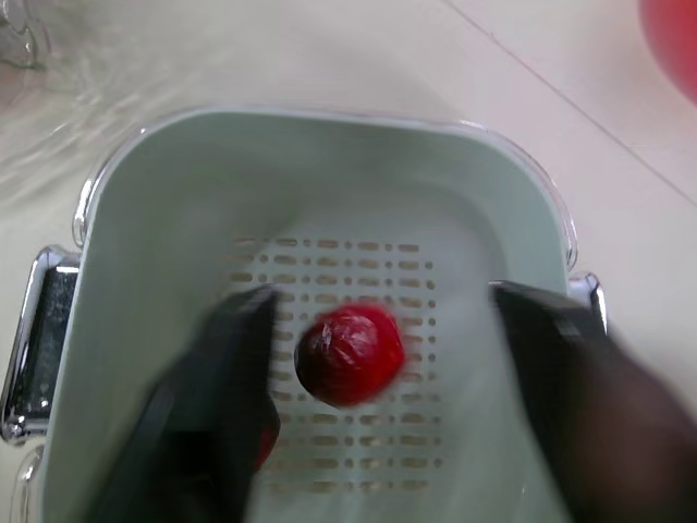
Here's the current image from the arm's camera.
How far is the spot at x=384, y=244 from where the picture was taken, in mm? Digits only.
181
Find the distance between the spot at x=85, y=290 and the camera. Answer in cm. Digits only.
10.9
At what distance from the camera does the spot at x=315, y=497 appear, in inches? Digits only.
6.3
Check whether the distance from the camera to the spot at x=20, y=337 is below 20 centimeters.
Yes
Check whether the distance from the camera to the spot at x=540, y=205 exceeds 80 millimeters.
Yes
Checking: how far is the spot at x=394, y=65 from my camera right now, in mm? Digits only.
234
